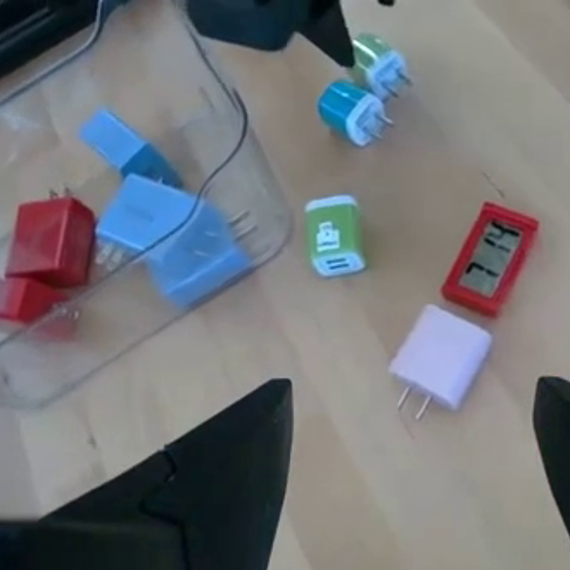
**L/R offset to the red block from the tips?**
right 0.060 m

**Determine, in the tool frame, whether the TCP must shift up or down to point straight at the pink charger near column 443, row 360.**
down

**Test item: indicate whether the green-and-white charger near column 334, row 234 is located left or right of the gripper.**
left

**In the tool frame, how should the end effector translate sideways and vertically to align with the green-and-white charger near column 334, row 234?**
left 0.031 m, down 0.020 m

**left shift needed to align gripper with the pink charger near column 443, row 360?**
no

